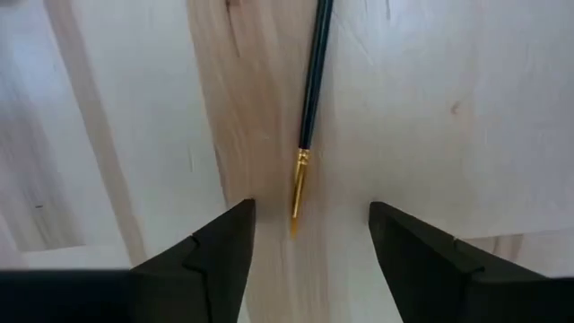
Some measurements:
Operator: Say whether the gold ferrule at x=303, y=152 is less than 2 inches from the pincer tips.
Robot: Yep
